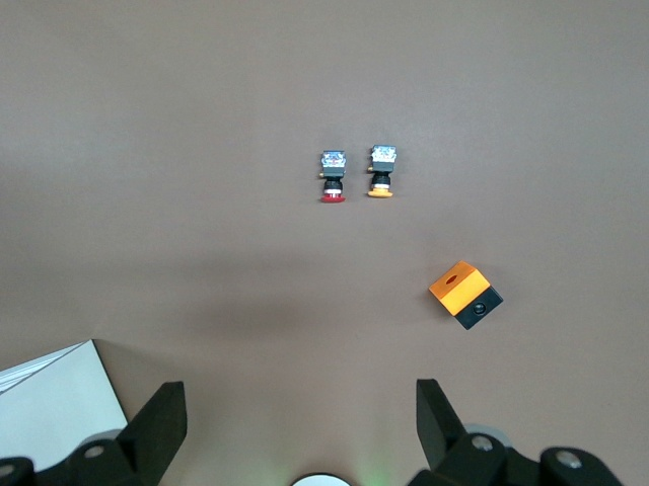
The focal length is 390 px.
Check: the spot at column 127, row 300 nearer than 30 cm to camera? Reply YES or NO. NO
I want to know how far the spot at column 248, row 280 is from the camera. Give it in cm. about 65.9 cm
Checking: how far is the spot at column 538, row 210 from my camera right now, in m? about 0.632 m
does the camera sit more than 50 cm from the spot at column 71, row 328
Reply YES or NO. YES
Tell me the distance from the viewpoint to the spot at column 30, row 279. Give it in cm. about 66.5 cm
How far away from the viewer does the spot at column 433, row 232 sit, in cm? about 64.1 cm
